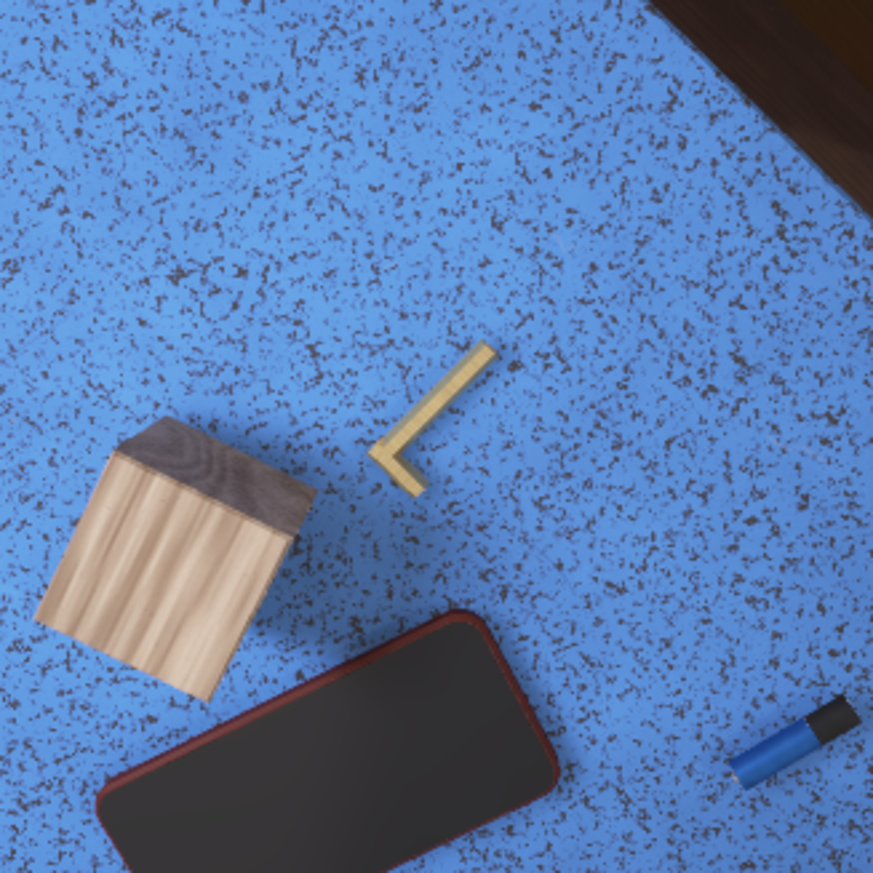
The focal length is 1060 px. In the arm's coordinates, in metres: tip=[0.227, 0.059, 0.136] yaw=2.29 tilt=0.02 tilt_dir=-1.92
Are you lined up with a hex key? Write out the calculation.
Hex key: at (425, 417)
Where the gripper would land: (457, 435)
Offset right in the picture ≈ -0.010 m
Offset up in the picture ≈ 0.007 m
Picture right, in the arm's axes = (cos(yaw), sin(yaw)) = (cos(2.29), sin(2.29)) = (-0.659, 0.752)
Picture up, in the arm's axes = (-sin(yaw), cos(yaw)) = (-0.752, -0.659)
Move = offset right · picture right + offset up · picture up = -0.010 · (-0.659, 0.752) + 0.007 · (-0.752, -0.659) = (0.001, -0.012) m
New position = tip + move = (0.227, 0.059) + (0.001, -0.012) = (0.228, 0.047) m
Length of the move = √(0.001² + (-0.012)²) = 0.012 m
Lined up (within 0.02 m)? 0.012 < 0.02, so yes
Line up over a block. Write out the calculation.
Block: at (174, 553)
Where the gripper would land: (457, 435)
Offset right in the picture ≈ -0.076 m
Offset up in the picture ≈ -0.022 m
Picture right, in the arm's axes = (cos(yaw), sin(yaw)) = (cos(2.29), sin(2.29)) = (-0.659, 0.752)
Picture up, in the arm's axes = (-sin(yaw), cos(yaw)) = (-0.752, -0.659)
Move = offset right · picture right + offset up · picture up = -0.076 · (-0.659, 0.752) + (-0.022) · (-0.752, -0.659) = (0.067, -0.043) m
New position = tip + move = (0.227, 0.059) + (0.067, -0.043) = (0.294, 0.016) m
Length of the move = √(0.067² + (-0.043)²) = 0.080 m
Lined up before moving (within 0.02 m)? 0.080 ≥ 0.02, so no
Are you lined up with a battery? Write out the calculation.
Battery: at (794, 743)
Where the gripper would land: (457, 435)
Offset right in the picture ≈ 0.109 m
Offset up in the picture ≈ -0.100 m
Picture right, in the arm's axes = (cos(yaw), sin(yaw)) = (cos(2.29), sin(2.29)) = (-0.659, 0.752)
Picture up, in the arm's axes = (-sin(yaw), cos(yaw)) = (-0.752, -0.659)
Move = offset right · picture right + offset up · picture up = 0.109 · (-0.659, 0.752) + (-0.100) · (-0.752, -0.659) = (0.003, 0.148) m
New position = tip + move = (0.227, 0.059) + (0.003, 0.148) = (0.230, 0.207) m
Length of the move = √(0.003² + 0.148²) = 0.148 m
Lined up (within 0.02 m)? 0.148 ≥ 0.02, so no
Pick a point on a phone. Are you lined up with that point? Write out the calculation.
Phone: at (329, 783)
Where the gripper would land: (457, 435)
Offset right in the picture ≈ -0.041 m
Offset up in the picture ≈ -0.114 m
Picture right, in the arm's axes = (cos(yaw), sin(yaw)) = (cos(2.29), sin(2.29)) = (-0.659, 0.752)
Picture up, in the arm's axes = (-sin(yaw), cos(yaw)) = (-0.752, -0.659)
Move = offset right · picture right + offset up · picture up = -0.041 · (-0.659, 0.752) + (-0.114) · (-0.752, -0.659) = (0.113, 0.044) m
New position = tip + move = (0.227, 0.059) + (0.113, 0.044) = (0.340, 0.103) m
Length of the move = √(0.113² + 0.044²) = 0.121 m
Lined up (within 0.02 m)? 0.121 ≥ 0.02, so no
